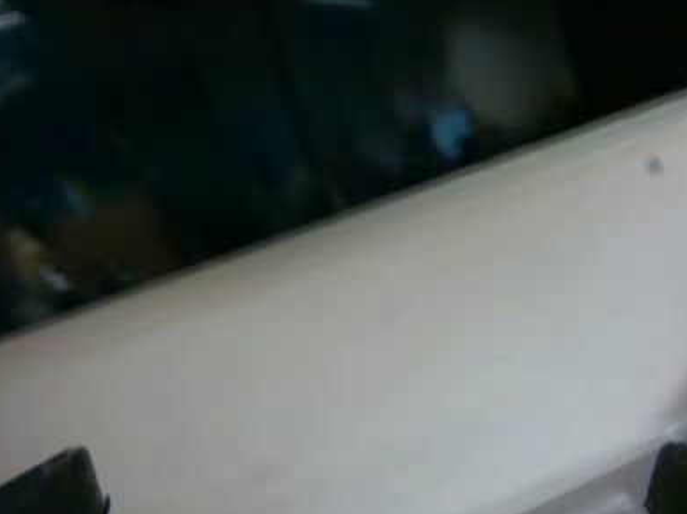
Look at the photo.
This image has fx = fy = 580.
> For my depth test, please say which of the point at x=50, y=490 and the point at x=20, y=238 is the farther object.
The point at x=20, y=238
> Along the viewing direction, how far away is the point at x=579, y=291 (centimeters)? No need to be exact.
~64 cm
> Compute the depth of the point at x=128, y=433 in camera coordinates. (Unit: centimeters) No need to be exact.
~58 cm
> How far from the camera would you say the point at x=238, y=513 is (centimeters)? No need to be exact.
~60 cm
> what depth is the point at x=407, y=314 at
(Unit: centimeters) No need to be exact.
~61 cm
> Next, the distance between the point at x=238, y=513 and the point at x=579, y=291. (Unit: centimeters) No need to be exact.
~44 cm
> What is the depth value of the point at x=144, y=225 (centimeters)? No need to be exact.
~60 cm
